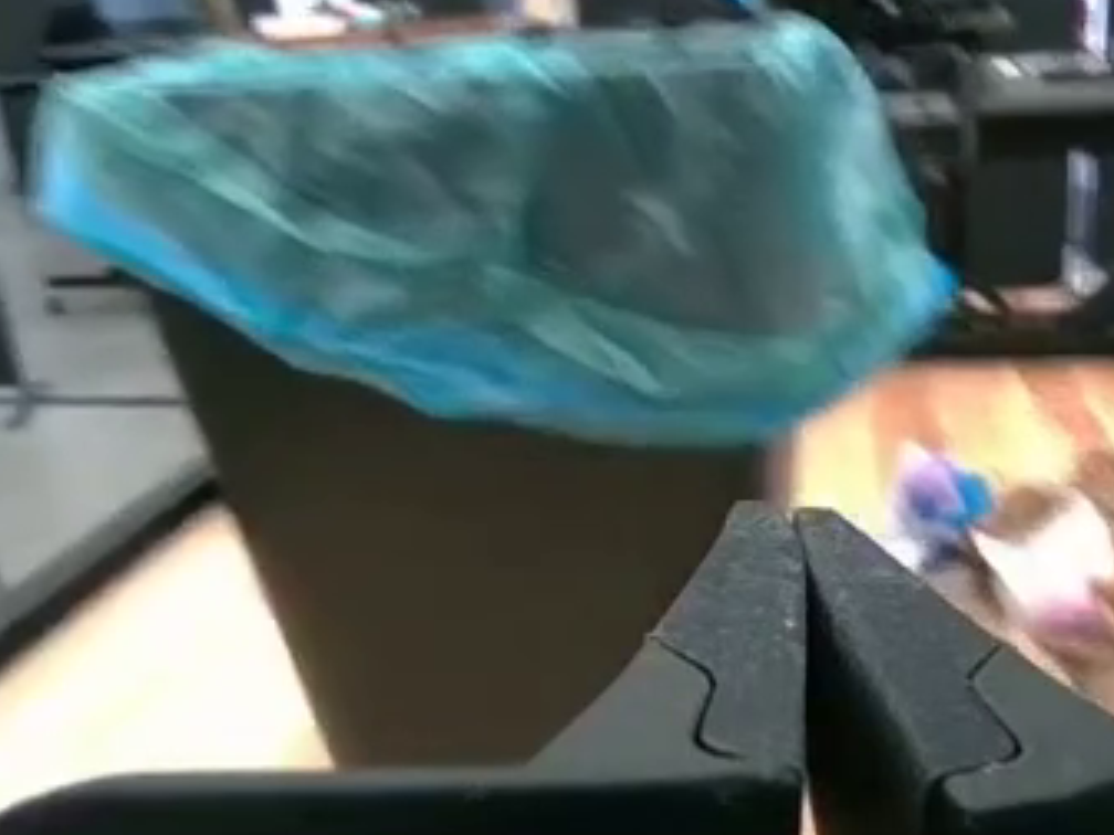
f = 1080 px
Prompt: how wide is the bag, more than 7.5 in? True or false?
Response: False

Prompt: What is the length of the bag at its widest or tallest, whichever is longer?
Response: Roughly 7.8 in

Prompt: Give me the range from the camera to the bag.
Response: Roughly 9.5 in

